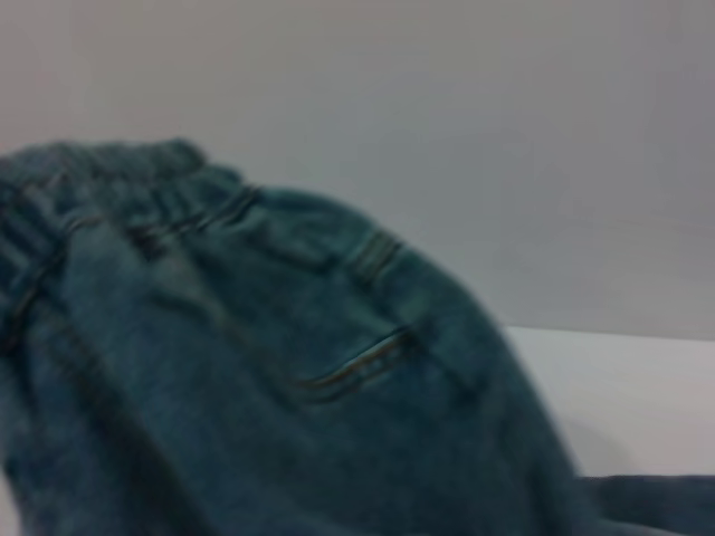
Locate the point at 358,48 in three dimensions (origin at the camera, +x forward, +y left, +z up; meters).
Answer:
(0.393, 0.005, 0.129)

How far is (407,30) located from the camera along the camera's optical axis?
36.9 centimetres

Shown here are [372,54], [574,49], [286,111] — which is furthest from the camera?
[286,111]

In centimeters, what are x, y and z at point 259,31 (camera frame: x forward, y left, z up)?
(42.6, 6.7, 15.0)

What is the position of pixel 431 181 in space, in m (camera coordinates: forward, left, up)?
(0.420, -0.040, 0.055)

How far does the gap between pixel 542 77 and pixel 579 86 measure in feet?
0.062

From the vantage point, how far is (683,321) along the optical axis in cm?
37.6

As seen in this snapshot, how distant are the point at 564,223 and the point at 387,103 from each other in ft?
0.413

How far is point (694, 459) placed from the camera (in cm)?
31.1

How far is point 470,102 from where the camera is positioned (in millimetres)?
372

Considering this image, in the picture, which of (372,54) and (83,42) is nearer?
(372,54)

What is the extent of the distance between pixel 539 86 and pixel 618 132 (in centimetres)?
4.5

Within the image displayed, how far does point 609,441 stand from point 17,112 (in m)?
0.588

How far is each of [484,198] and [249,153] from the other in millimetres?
189

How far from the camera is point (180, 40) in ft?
1.533

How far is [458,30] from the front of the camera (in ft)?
1.155

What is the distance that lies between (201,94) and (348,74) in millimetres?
135

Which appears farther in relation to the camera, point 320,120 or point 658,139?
point 320,120

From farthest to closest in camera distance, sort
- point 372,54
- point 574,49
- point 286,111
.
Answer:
point 286,111 > point 372,54 > point 574,49

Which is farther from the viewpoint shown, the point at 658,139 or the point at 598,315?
the point at 598,315

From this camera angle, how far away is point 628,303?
389mm

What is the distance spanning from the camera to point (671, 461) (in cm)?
31.4

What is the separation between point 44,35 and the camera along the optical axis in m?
0.540
